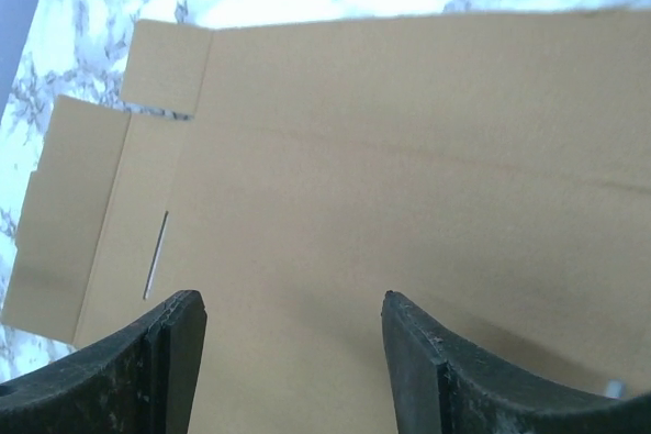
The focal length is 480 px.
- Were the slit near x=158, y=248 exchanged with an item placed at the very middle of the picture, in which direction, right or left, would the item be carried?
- Left
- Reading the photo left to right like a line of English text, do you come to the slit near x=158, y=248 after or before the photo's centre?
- Before
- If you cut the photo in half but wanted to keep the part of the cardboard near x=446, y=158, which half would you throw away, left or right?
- Left
